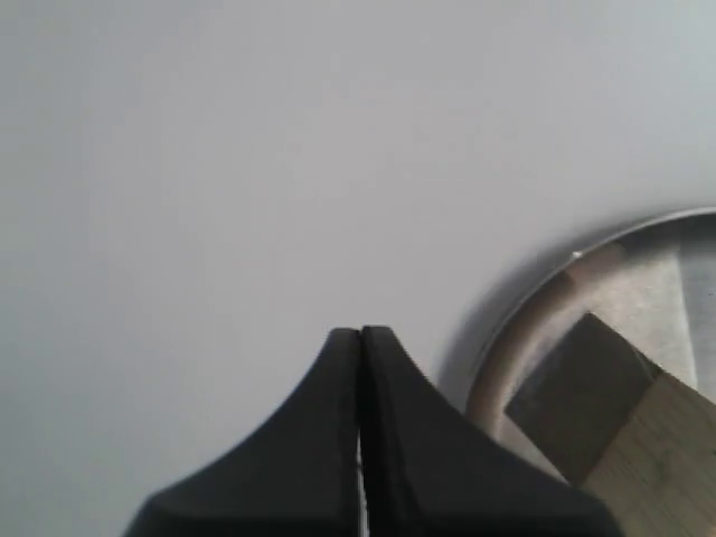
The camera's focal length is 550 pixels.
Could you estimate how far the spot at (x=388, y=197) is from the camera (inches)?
10.9 in

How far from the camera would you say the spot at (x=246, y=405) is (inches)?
11.6 in

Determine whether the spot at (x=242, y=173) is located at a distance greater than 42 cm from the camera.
Nope

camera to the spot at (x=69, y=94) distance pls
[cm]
28.0 cm

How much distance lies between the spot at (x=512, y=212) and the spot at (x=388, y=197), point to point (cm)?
6.2 cm

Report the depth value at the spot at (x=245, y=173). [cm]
27.9 cm

